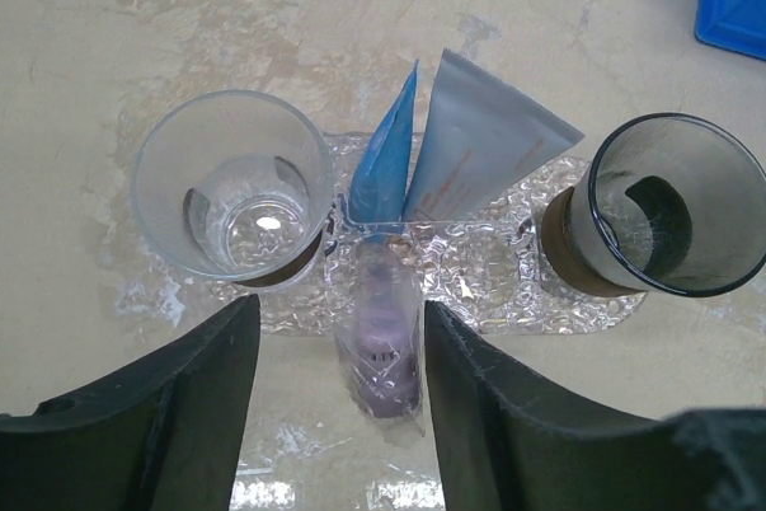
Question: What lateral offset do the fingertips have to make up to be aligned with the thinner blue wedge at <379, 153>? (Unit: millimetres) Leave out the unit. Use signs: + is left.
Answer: -12

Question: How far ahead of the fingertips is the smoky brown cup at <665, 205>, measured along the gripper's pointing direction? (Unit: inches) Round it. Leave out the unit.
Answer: 4

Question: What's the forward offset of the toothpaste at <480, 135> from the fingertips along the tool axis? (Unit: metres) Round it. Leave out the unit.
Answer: 0.05

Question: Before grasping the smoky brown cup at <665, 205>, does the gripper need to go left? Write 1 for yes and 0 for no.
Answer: 0

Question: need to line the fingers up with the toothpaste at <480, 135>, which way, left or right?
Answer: right

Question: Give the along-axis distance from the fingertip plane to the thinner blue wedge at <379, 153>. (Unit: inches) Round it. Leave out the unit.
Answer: 2

